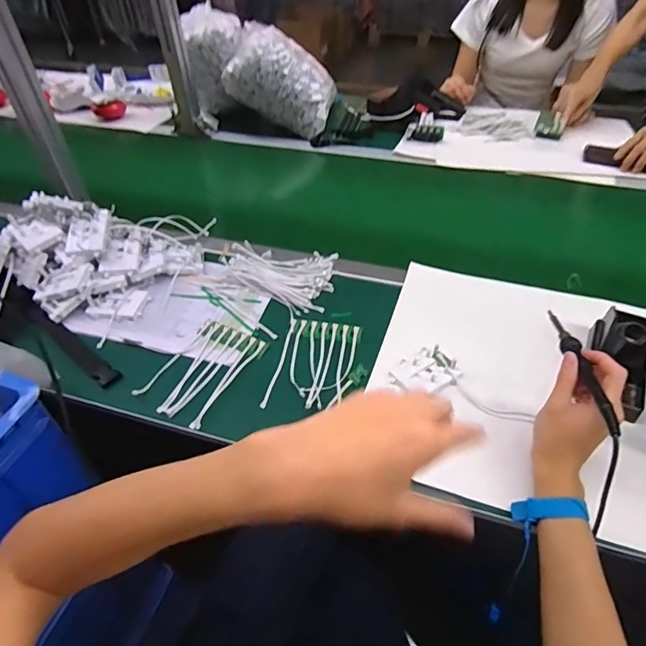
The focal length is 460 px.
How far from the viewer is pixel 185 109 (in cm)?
114.8

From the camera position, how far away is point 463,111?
3.949ft

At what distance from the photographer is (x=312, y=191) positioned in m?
1.334

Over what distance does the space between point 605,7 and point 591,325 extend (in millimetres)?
1044

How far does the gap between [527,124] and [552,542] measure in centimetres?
101.7

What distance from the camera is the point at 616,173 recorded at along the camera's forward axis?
975mm

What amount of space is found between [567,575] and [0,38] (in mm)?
987

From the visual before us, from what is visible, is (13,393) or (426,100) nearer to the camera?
(13,393)

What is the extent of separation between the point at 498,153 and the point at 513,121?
0.153m

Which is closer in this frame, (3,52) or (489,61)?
(3,52)

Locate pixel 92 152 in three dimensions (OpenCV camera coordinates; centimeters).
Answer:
(-62.4, -45.9, 127.8)

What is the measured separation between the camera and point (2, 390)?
1.593 feet

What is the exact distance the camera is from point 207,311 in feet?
2.366

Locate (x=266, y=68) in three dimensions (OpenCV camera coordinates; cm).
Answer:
(-13.0, -58.4, 108.8)

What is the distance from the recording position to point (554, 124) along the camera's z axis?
3.559ft

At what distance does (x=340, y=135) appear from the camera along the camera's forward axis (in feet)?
3.810

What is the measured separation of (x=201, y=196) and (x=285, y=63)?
462 mm

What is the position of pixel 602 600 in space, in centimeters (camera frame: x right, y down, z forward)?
(25.0, 24.9, 40.6)

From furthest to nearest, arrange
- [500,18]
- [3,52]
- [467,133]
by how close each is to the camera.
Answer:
[500,18] → [467,133] → [3,52]

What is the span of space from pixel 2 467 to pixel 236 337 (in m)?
0.317

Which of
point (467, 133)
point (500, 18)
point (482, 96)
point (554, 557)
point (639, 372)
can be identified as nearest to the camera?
point (554, 557)

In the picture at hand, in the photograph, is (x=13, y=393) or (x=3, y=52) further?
(x=3, y=52)

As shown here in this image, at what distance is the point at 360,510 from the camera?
0.272 meters
